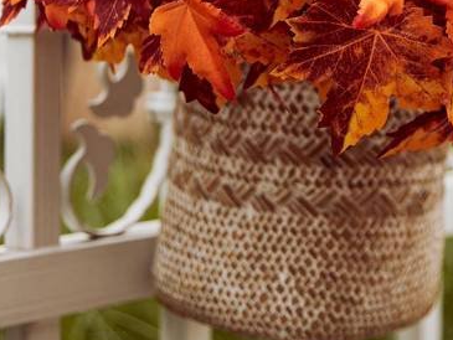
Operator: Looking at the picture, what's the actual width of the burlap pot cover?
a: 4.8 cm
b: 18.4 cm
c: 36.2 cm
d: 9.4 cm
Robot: b
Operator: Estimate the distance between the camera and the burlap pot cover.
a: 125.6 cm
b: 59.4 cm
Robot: a
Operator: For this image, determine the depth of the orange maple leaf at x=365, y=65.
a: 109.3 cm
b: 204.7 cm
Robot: a
